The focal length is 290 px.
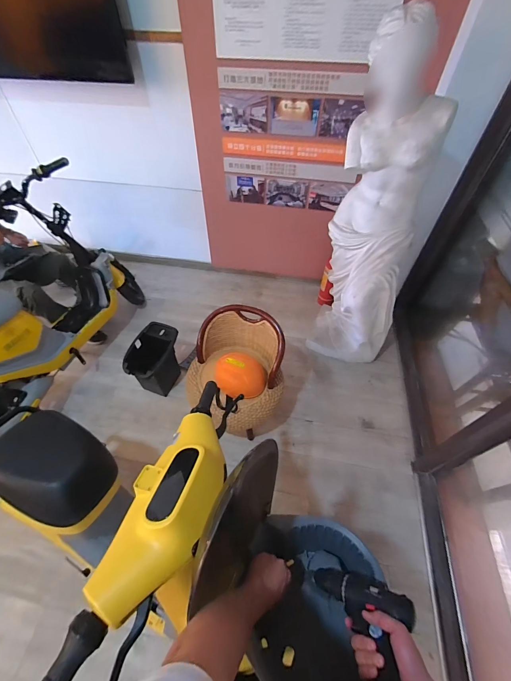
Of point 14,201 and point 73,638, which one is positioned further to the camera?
point 14,201

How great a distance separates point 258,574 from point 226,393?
0.86 meters

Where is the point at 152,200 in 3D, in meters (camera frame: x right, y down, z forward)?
(-0.732, -0.990, 2.043)

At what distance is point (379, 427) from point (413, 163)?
130.4 centimetres

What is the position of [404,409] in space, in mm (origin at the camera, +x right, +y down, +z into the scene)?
(901, 417, 1779)

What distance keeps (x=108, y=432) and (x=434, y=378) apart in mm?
2014

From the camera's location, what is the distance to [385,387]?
1761 millimetres

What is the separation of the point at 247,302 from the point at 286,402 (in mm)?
1009

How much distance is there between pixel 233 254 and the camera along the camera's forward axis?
2.29 meters

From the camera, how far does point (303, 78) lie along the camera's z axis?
139.1cm

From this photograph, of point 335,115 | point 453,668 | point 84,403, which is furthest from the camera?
point 84,403

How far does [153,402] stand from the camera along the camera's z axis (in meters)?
1.76

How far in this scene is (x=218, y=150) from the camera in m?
1.72

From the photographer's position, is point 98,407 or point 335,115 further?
point 98,407

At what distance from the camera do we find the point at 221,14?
49.86 inches

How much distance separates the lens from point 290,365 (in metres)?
2.07

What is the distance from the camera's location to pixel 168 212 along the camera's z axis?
6.893ft

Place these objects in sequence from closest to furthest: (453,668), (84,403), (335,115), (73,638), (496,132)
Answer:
(73,638) → (453,668) → (496,132) → (335,115) → (84,403)

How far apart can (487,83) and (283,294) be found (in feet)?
5.03

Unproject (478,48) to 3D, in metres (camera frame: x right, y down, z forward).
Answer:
(0.848, -1.113, 1.114)

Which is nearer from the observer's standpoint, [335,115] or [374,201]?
[374,201]

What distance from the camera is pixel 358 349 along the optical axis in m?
1.87

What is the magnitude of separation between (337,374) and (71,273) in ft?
6.13
